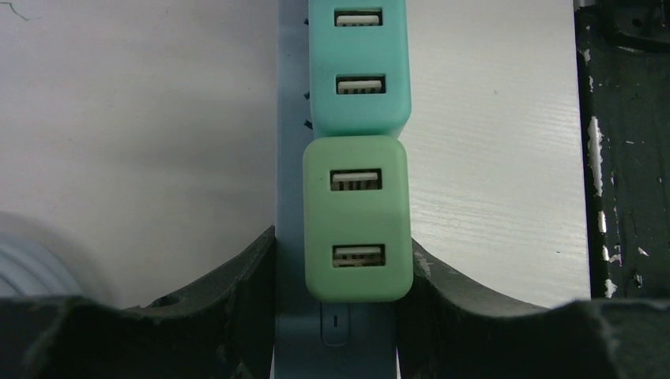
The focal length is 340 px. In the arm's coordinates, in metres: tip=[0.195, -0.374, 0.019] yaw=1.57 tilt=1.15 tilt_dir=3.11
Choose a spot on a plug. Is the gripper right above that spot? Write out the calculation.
Plug: at (359, 270)
Where the gripper would land: (336, 233)
Offset right in the picture: about 0.002 m
Offset up in the picture: about -0.018 m
Picture right, in the arm's axes = (cos(yaw), sin(yaw)) = (cos(1.57), sin(1.57)) = (0.001, 1.000)
Picture up, in the arm's axes = (-sin(yaw), cos(yaw)) = (-1.000, 0.001)
Move = offset right * picture right + offset up * picture up = 0.002 * (0.001, 1.000) + (-0.018) * (-1.000, 0.001) = (0.018, 0.002) m
Goal = tip + move = (0.195, -0.374) + (0.018, 0.002) = (0.213, -0.372) m
Length of the move = sqrt(0.018^2 + 0.002^2) = 0.018 m
Lined up (within 0.02 m)? 0.018 < 0.02, so yes
